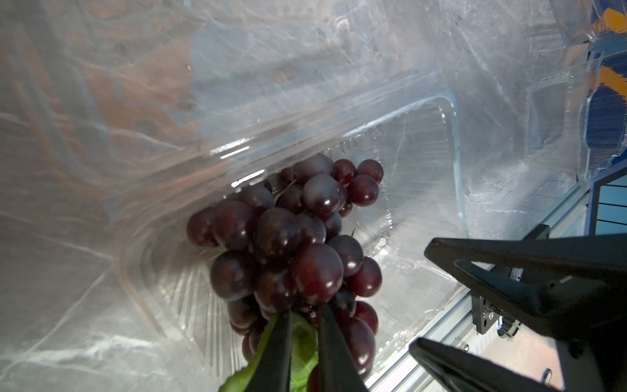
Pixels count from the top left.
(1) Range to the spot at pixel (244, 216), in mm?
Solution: 98 mm.
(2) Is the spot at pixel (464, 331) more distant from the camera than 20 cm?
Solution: Yes.
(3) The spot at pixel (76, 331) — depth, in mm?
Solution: 105 mm.
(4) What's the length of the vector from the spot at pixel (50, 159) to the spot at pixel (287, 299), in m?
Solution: 0.12 m.
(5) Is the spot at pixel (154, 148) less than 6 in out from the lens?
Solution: Yes.
